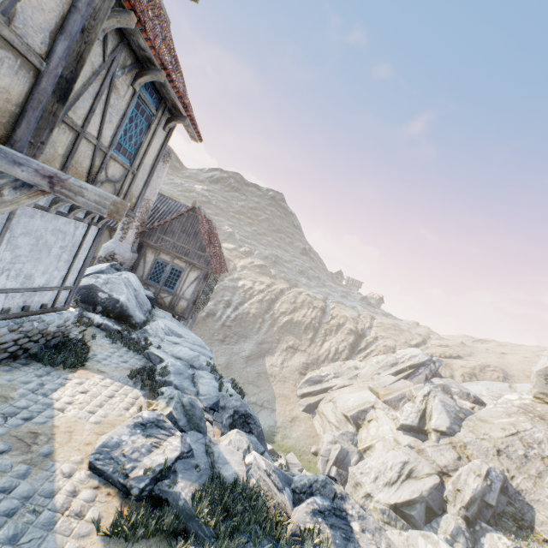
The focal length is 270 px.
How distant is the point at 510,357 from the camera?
53.0 m

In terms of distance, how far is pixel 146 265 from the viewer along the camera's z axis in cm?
1500

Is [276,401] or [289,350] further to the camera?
[289,350]

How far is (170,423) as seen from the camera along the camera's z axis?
5.48m

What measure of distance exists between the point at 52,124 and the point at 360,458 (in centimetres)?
2886

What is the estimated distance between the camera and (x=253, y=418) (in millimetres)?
8102

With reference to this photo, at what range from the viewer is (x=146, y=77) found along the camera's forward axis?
552 cm

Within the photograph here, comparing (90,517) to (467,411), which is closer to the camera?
(90,517)

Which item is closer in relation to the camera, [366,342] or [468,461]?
[468,461]

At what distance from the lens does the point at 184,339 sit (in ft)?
36.6

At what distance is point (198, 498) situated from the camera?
427 cm

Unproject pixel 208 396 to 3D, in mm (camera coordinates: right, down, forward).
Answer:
(-1867, 3502, 7809)

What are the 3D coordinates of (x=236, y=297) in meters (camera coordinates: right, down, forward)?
(-6.44, 4.07, 47.38)

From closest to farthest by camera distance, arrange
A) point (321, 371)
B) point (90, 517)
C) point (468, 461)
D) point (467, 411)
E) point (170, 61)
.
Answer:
point (90, 517) < point (170, 61) < point (468, 461) < point (467, 411) < point (321, 371)

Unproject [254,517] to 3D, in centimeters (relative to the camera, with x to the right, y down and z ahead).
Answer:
(-31, 391, 439)

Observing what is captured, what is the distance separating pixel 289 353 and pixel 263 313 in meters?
9.03

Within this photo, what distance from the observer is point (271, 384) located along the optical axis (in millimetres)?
33281

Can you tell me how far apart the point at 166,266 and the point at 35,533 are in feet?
41.5

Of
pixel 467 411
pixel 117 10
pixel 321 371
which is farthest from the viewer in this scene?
pixel 321 371

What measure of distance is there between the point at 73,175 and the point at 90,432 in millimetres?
4824

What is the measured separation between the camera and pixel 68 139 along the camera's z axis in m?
4.68

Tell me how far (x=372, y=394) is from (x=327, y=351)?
12682 mm

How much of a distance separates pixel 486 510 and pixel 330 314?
37.3 meters
